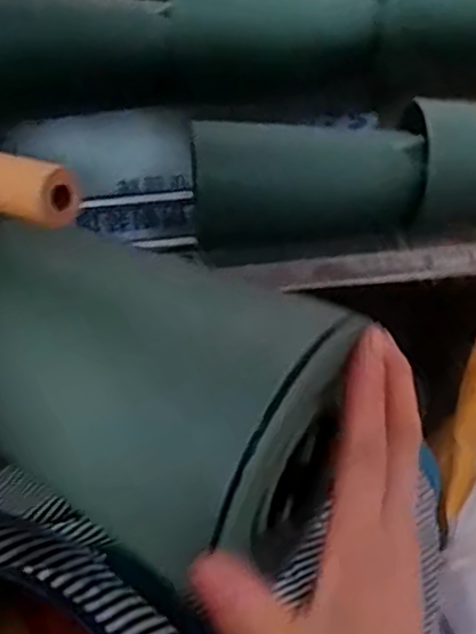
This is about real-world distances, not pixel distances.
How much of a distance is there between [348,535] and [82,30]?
33.26 inches

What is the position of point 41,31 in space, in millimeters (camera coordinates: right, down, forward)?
(-243, -349, 935)

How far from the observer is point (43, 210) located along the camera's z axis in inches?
10.59

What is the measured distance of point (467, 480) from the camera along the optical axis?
0.652m

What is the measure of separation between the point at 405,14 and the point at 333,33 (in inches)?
3.48

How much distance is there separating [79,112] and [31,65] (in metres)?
0.093

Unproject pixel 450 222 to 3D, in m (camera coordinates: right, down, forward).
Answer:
(0.241, -0.104, 0.817)

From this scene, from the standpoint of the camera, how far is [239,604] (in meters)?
0.230

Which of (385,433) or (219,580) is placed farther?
(385,433)

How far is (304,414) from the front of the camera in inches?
10.28

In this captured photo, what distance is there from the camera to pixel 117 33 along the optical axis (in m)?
0.939

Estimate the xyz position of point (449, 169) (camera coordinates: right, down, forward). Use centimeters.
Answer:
(22.0, -15.0, 75.7)

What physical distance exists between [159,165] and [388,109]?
33.9 cm

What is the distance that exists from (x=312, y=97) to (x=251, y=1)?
6.58 inches

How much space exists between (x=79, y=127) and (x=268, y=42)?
1.008ft

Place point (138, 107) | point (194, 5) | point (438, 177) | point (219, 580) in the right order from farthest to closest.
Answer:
point (138, 107)
point (194, 5)
point (438, 177)
point (219, 580)

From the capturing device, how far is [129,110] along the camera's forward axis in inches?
40.07

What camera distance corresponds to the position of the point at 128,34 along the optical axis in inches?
36.83

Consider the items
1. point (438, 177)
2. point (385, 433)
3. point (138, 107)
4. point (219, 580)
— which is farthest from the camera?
point (138, 107)

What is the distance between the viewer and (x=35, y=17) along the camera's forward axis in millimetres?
913

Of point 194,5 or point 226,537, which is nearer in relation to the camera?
point 226,537

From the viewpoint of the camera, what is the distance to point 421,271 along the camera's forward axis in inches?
28.36

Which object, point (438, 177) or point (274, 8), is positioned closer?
point (438, 177)
